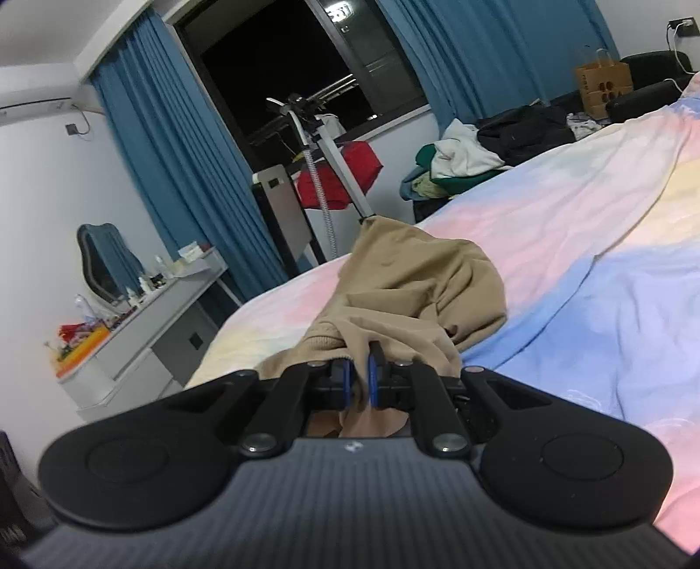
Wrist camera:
<question>How far does the spot at (224, 194) lie from the point of view of this shot?</question>
<answer>The depth is 6.9 ft.</answer>
<question>What's the distance from my viewpoint to the spot at (275, 312)?</question>
<answer>2.3 ft from the camera.</answer>
<question>Camera-to-spot at (238, 204) range?</question>
<answer>Estimated at 7.0 ft.</answer>
<question>Give the depth of the spot at (134, 282) relative to the camera.</question>
<answer>Roughly 6.1 ft.</answer>
<question>Estimate the camera's range to the spot at (109, 355).</question>
<answer>The spot at (109, 355) sits about 3.6 ft away.</answer>
<question>camera to the spot at (472, 95) distance pls</question>
<answer>I'd estimate 5.3 ft.</answer>
<question>What's the z-distance of the spot at (413, 172) from the camera?</question>
<answer>The camera is 5.8 ft from the spot at (413, 172).</answer>
<question>How far apart are the spot at (238, 204) and the spot at (224, 194) in real space, point to point?</question>
<answer>About 0.4 ft, straight-line.</answer>
